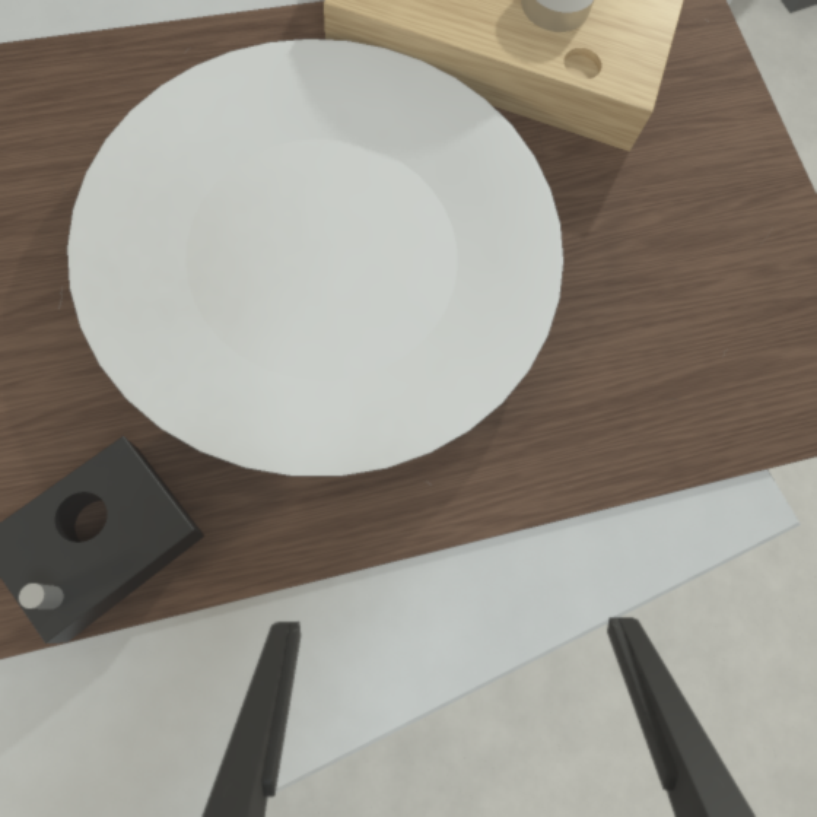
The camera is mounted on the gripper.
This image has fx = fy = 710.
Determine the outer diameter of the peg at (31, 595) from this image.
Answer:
around 1.0 cm
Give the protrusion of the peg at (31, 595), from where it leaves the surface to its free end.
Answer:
around 2.0 cm
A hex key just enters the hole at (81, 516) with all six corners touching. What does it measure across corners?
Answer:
around 2.3 cm
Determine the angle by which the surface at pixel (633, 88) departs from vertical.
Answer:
around 90 degrees
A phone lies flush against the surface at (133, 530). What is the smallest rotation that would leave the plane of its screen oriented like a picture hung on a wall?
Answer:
around 90 degrees
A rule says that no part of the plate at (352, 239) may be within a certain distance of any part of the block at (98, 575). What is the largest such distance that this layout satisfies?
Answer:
around 1.4 cm
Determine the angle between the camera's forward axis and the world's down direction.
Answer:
around 18 degrees
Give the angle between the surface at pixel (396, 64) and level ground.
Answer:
around 20 degrees
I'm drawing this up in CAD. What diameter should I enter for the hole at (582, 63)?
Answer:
around 2.2 cm
